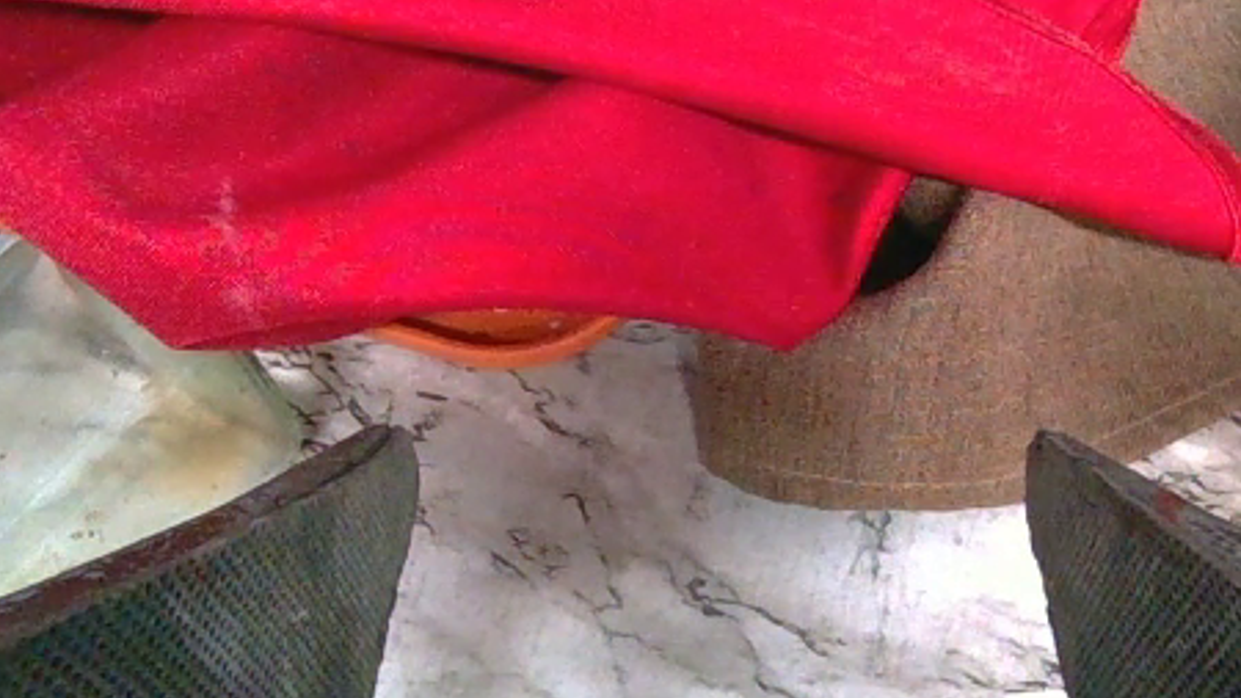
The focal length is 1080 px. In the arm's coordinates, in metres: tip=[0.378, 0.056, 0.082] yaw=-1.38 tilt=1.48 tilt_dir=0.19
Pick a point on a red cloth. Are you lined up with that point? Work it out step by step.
Red cloth: at (602, 34)
Where the gripper would land, going straight down: (683, 633)
Error right in the picture ≈ -0.015 m
Error up in the picture ≈ 0.073 m
Picture right, in the arm's axes = (cos(yaw), sin(yaw)) = (cos(-1.38), sin(-1.38)) = (0.190, -0.982)
Picture up, in the arm's axes = (-sin(yaw), cos(yaw)) = (0.982, 0.190)
Move = error right × picture right + error up × picture up = -0.015 × (0.190, -0.982) + 0.073 × (0.982, 0.190) = (0.069, 0.029) m
New position = tip + move = (0.378, 0.056) + (0.069, 0.029) = (0.447, 0.085) m
Distance to move = √(0.069² + 0.029²) = 0.075 m
Lined up (within 0.02 m)? 0.075 ≥ 0.02, so no
